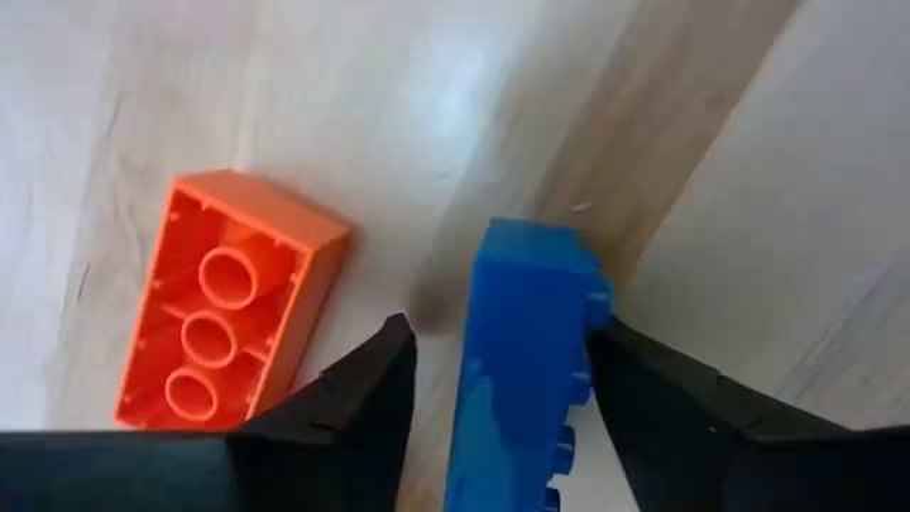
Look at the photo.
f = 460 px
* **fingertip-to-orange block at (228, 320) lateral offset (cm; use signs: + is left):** 6
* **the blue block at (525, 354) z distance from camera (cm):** 8
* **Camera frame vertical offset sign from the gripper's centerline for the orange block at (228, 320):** up
